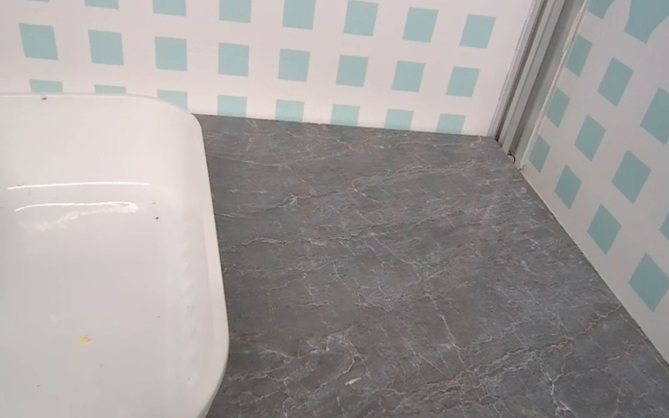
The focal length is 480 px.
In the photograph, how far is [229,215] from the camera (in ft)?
1.112

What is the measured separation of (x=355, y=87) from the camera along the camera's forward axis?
19.75 inches

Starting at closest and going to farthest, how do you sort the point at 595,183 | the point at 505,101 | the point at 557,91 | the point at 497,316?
the point at 497,316 < the point at 595,183 < the point at 557,91 < the point at 505,101

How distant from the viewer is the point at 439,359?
0.891 feet

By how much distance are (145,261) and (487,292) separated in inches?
8.61

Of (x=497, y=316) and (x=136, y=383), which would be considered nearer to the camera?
(x=136, y=383)

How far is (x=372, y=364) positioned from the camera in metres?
0.262

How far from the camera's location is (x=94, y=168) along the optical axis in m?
0.323

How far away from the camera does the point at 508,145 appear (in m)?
0.534

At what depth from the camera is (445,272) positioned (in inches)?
12.98

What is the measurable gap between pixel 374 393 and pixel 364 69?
33.0 cm

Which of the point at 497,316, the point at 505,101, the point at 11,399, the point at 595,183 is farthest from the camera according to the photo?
the point at 505,101

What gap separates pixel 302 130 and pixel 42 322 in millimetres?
273

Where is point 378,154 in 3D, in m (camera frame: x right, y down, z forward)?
(0.039, -0.047, 0.441)

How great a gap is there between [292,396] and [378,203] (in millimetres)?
177

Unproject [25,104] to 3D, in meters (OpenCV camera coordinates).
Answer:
(-0.196, -0.062, 0.293)

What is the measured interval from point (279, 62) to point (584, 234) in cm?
32.4

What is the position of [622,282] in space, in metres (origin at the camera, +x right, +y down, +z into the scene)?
(0.230, 0.054, 0.400)

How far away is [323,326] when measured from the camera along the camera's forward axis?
0.277 metres

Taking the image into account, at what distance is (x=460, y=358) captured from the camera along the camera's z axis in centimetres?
27.6

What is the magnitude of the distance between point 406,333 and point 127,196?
8.12 inches

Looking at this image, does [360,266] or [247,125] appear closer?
[360,266]

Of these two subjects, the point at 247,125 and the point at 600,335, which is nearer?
the point at 600,335
